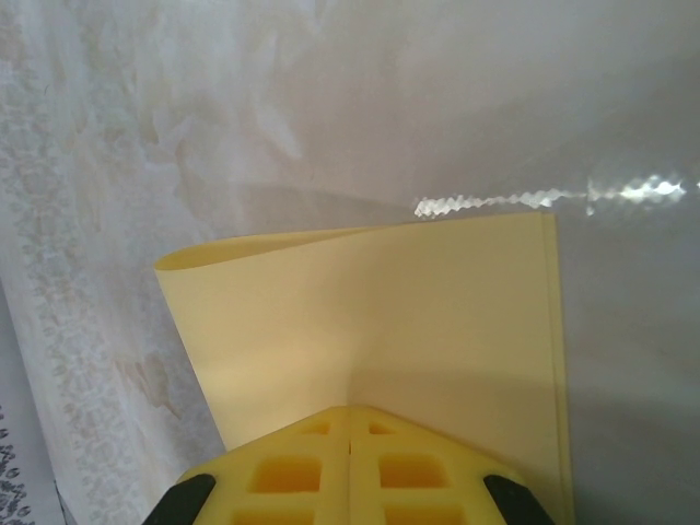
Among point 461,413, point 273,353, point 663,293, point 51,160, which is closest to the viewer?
point 663,293

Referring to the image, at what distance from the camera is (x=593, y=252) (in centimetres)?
5.4

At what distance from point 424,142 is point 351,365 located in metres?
0.04

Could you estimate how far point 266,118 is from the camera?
9.5 centimetres

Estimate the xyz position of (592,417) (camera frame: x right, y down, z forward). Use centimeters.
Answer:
(3.3, 2.1, 5.9)

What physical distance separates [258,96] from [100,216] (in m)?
0.14

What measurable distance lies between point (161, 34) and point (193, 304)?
3.00 inches

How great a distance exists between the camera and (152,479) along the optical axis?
0.748 feet

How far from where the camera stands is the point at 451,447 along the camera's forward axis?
0.235 ft

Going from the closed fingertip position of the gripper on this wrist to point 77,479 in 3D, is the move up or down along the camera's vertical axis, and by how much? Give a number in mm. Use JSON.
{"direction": "down", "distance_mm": 184}

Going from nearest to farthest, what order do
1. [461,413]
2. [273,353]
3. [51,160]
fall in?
[461,413], [273,353], [51,160]

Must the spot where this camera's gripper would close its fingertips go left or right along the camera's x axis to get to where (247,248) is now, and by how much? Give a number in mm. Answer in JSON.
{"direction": "left", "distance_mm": 25}

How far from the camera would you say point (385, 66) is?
0.07 m

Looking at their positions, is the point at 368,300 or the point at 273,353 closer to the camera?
the point at 368,300

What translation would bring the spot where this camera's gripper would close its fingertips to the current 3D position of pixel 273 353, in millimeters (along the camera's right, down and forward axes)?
(-18, -15, 7)

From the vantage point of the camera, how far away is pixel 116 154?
163mm

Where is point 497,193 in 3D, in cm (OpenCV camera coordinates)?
(2.1, -1.1, 6.2)

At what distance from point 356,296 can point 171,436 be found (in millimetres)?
153

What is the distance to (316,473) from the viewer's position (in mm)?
69

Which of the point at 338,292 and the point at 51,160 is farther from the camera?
the point at 51,160

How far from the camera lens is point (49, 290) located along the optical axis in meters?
0.32

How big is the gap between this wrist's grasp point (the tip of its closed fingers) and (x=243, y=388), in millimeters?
35

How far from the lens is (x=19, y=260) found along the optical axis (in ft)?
1.29

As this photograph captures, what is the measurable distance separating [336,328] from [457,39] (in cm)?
5.4

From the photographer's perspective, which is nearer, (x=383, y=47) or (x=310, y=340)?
(x=383, y=47)

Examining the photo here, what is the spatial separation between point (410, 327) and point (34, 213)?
32.8 cm

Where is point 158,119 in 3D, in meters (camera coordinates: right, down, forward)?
(-0.059, -0.046, 0.132)
